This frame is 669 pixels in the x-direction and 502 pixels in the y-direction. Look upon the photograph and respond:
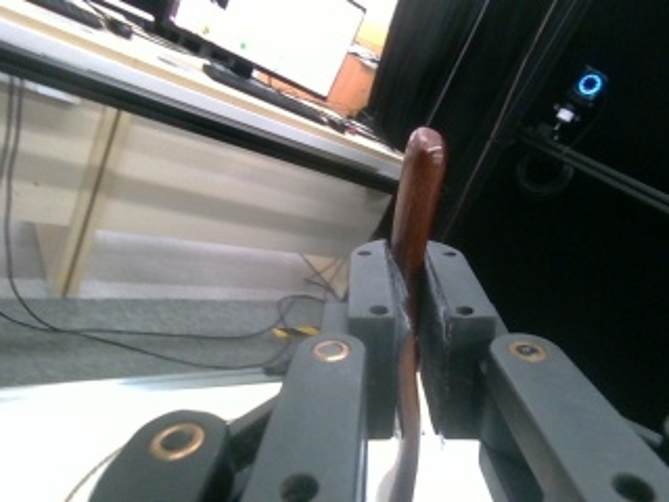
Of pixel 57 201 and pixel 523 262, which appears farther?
pixel 523 262

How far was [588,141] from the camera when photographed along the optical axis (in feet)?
4.18

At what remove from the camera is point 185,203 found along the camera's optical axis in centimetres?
143.3

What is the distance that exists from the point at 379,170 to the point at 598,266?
0.68 m

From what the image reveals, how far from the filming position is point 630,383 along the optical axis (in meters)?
1.13

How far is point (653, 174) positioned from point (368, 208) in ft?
3.42

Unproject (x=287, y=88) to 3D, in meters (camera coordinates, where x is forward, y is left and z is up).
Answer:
(1.742, 0.177, 0.618)

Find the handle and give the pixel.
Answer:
(414, 210)

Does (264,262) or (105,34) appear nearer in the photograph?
(105,34)

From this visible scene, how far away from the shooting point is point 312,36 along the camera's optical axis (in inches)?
65.59

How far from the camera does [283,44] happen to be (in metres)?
1.62

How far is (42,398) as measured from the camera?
1.069ft

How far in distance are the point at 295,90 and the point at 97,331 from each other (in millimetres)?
1100

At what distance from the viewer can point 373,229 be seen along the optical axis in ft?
6.63

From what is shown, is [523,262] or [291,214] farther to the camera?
[291,214]

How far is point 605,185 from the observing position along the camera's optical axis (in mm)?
1219

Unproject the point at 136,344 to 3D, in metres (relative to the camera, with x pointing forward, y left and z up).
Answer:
(1.344, 0.570, -0.270)

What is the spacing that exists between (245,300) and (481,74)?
1.17 metres
